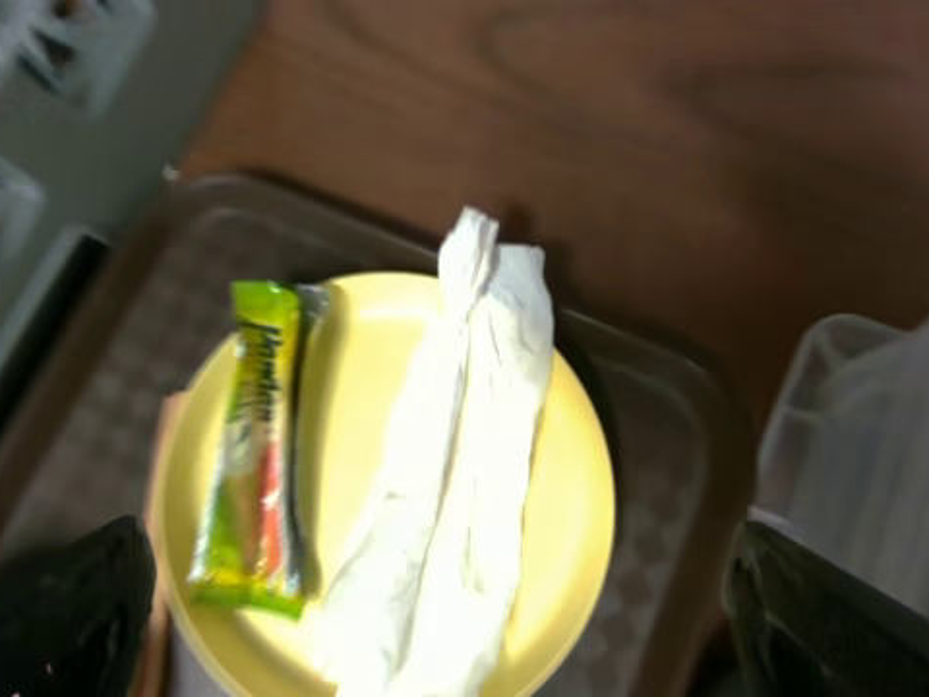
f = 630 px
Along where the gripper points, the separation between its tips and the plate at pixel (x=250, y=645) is eleven centimetres.
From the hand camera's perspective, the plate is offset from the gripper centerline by fourteen centimetres down.
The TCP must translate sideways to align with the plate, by seven centimetres to the left.
